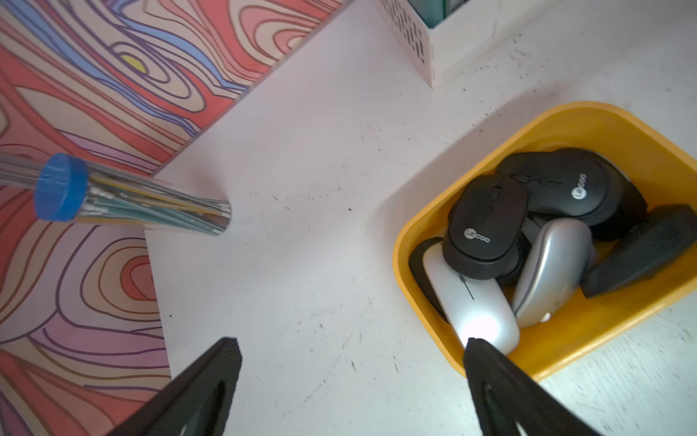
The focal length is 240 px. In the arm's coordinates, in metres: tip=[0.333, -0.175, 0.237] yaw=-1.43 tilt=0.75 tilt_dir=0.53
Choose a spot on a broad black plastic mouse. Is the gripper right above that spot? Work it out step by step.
Broad black plastic mouse: pixel (482, 233)
Spot straight below the gripper: (412, 296)
Error right in the image ≈ 0.074 m
Error up in the image ≈ 0.059 m
Image right, in the arm's axes = (cos(yaw), sin(yaw)) = (cos(-1.43), sin(-1.43)) = (0.140, -0.990)
Image up, in the arm's axes = (-sin(yaw), cos(yaw)) = (0.990, 0.140)
Move = error right × image right + error up × image up = 0.074 × (0.140, -0.990) + 0.059 × (0.990, 0.140) = (0.069, -0.065) m
New position = tip + move = (0.333, -0.175) + (0.069, -0.065) = (0.402, -0.240) m
Length of the move = √(0.069² + (-0.065)²) = 0.095 m
Lined up (within 0.02 m)? 0.095 ≥ 0.02, so no
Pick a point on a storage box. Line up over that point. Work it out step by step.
Storage box: pixel (599, 128)
Spot straight below the gripper: (412, 296)
Error right in the image ≈ 0.190 m
Error up in the image ≈ 0.154 m
Image right, in the arm's axes = (cos(yaw), sin(yaw)) = (cos(-1.43), sin(-1.43)) = (0.140, -0.990)
Image up, in the arm's axes = (-sin(yaw), cos(yaw)) = (0.990, 0.140)
Move = error right × image right + error up × image up = 0.190 × (0.140, -0.990) + 0.154 × (0.990, 0.140) = (0.179, -0.167) m
New position = tip + move = (0.333, -0.175) + (0.179, -0.167) = (0.512, -0.342) m
Length of the move = √(0.179² + (-0.167)²) = 0.245 m
Lined up to begin with (within 0.02 m)? 0.245 ≥ 0.02, so no
